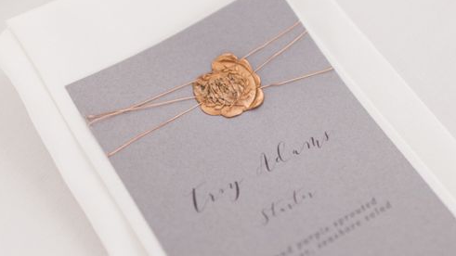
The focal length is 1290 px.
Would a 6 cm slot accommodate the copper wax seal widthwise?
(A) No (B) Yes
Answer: B
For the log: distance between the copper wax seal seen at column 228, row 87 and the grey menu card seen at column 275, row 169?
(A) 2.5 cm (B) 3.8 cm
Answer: B
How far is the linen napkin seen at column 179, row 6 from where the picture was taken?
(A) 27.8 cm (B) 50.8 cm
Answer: B
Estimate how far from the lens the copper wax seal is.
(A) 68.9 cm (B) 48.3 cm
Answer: B
